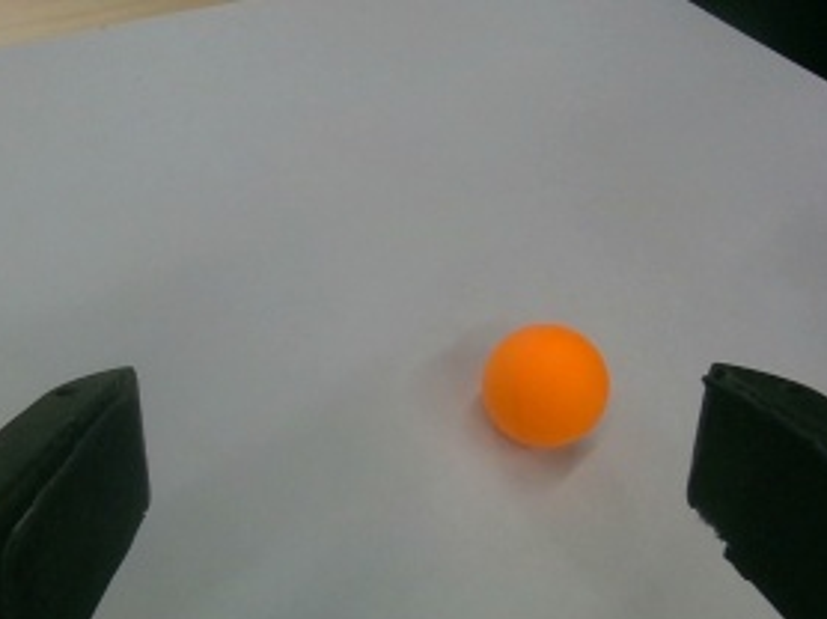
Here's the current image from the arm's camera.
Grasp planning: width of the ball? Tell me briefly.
The ball: about 3.8 centimeters.

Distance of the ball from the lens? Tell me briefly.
Maybe 19.6 centimeters.

